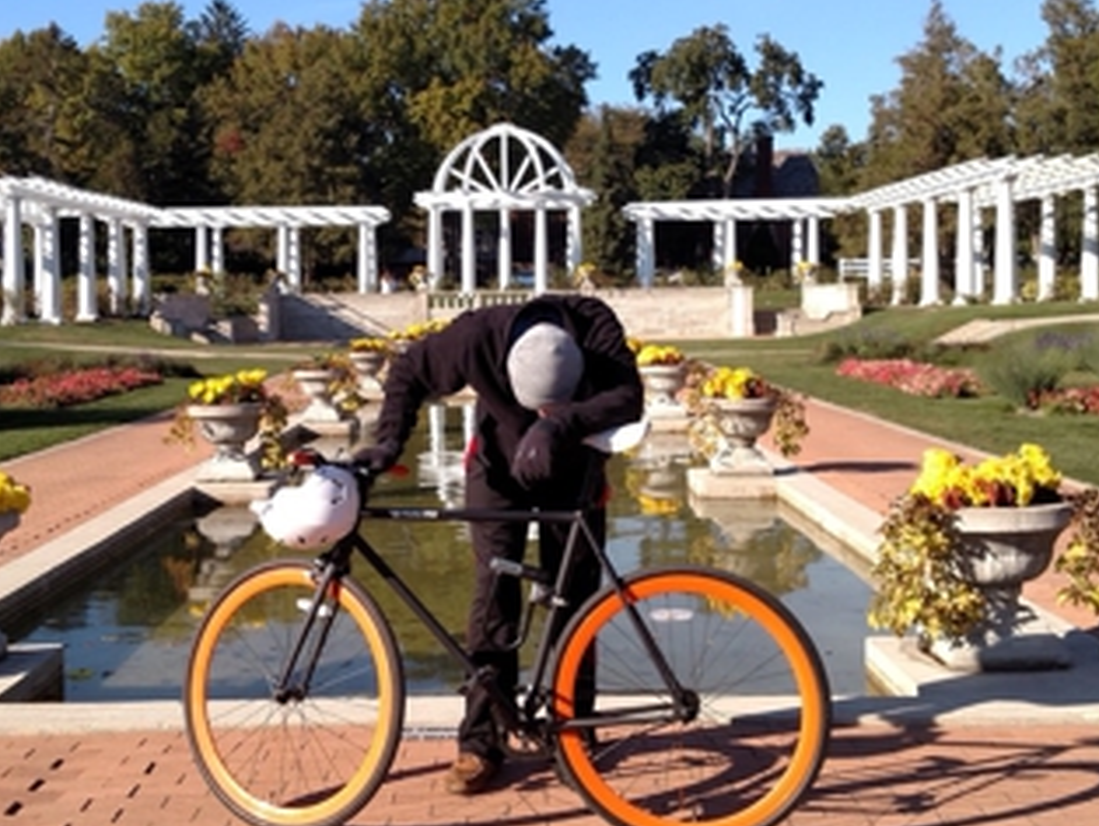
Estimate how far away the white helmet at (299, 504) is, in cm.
439.1
